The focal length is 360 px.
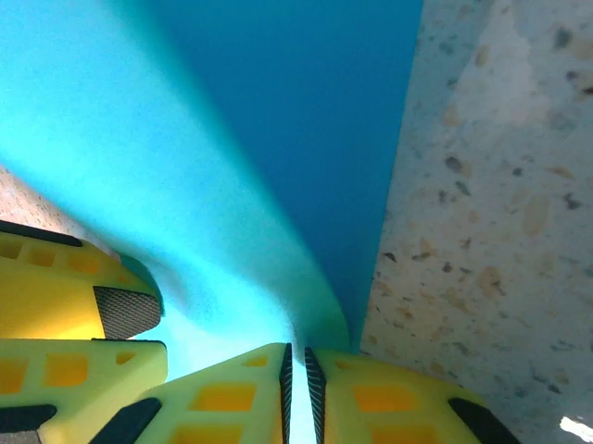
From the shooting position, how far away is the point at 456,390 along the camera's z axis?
6.4 centimetres

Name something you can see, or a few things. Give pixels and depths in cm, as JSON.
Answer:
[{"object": "paper", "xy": [186, 166], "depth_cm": 8.3}]

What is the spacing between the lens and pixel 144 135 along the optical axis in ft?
0.28

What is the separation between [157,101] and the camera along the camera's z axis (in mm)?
78

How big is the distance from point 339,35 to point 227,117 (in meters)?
0.03

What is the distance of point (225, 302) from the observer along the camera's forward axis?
103mm

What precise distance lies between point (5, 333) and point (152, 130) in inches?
3.54

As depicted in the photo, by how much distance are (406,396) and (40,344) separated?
0.09m

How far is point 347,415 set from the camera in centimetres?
5.7

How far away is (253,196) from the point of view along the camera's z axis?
0.07m

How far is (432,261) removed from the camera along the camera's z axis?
0.06 m

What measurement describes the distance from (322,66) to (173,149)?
1.72 inches

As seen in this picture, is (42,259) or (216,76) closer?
(216,76)

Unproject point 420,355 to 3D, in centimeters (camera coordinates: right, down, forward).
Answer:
(2.4, 2.5, 7.1)

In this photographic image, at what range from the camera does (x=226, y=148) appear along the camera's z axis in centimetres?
7.3

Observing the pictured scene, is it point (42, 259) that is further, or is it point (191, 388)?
point (42, 259)

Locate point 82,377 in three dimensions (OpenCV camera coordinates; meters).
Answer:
(-0.054, 0.038, 0.089)

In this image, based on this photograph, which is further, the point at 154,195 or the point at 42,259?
the point at 42,259
